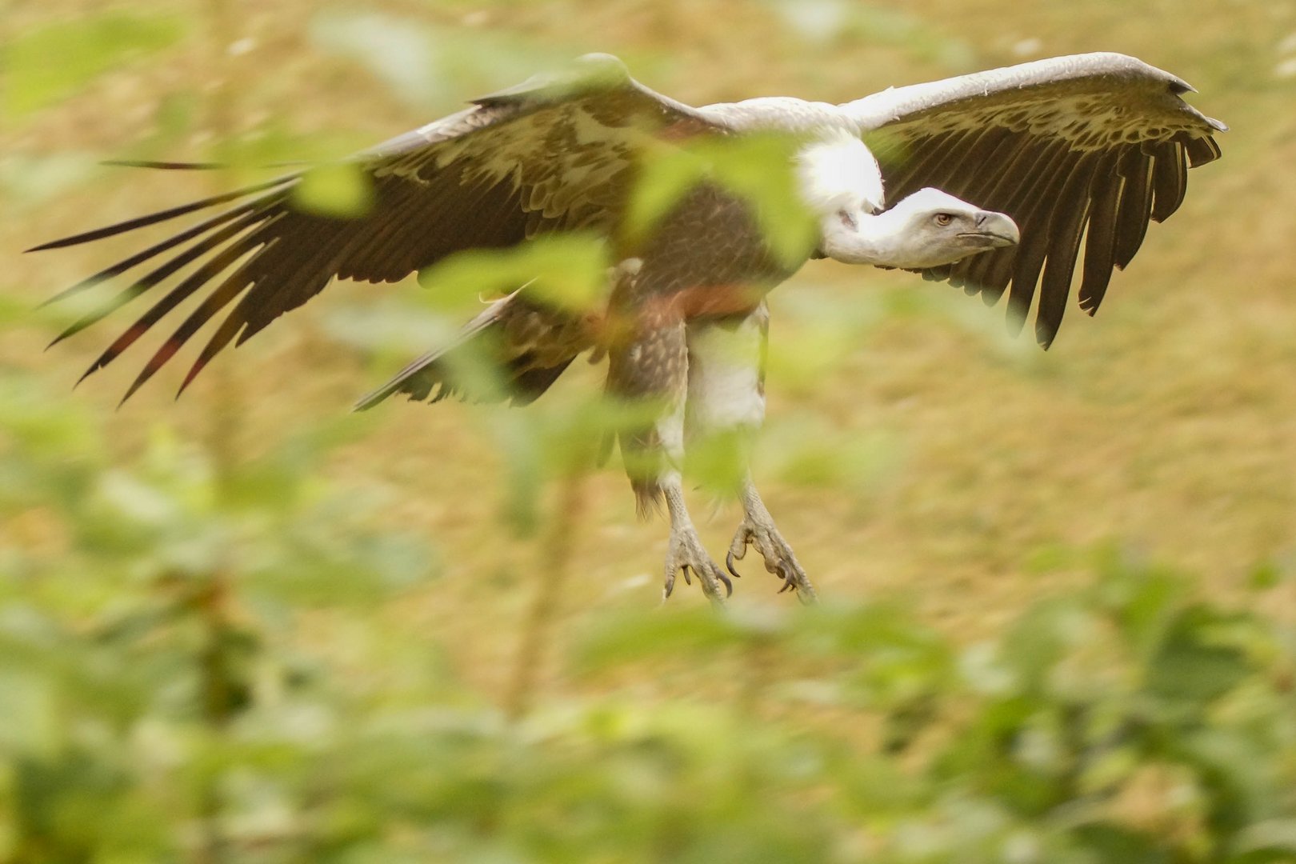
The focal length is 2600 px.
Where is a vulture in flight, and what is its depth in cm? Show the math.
Location: (708, 253)
Edge pixels: (64, 334), (1216, 153)
Apparent span = √((1216 − 64)² + (334 − 153)²) = 1166 px
True span ≈ 185.0 cm
Distance from the camera = focal length × true span ÷ apparent span = 2600 × 185.0 ÷ 1166 = 412.5 cm
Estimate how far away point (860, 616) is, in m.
2.145
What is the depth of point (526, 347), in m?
4.217
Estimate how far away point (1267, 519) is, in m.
5.603
